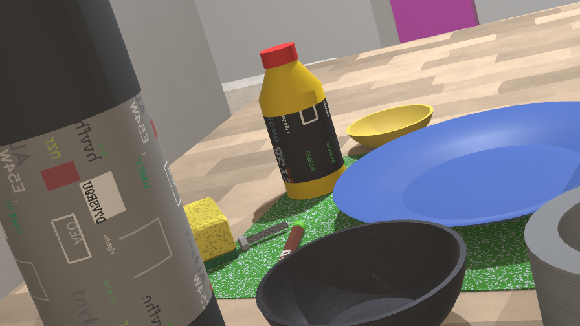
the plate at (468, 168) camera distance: 22 in.
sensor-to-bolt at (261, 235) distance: 21 in.
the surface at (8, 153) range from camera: 13 in.
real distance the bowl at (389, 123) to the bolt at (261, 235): 9 in.
